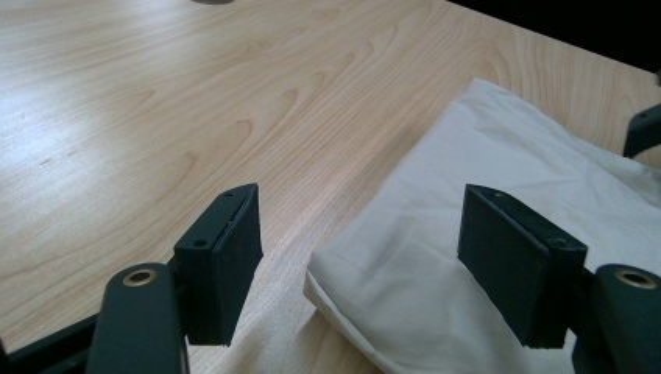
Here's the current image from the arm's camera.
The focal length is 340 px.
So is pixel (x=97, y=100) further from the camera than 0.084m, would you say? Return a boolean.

True

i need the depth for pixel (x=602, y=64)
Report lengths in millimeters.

375mm.

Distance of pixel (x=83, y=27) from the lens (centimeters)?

Approximately 25.3cm.

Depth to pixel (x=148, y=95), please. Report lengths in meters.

About 0.209m.

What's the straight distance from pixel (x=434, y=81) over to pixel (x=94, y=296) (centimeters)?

The distance is about 26.8cm.

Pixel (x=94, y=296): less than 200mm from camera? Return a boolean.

True

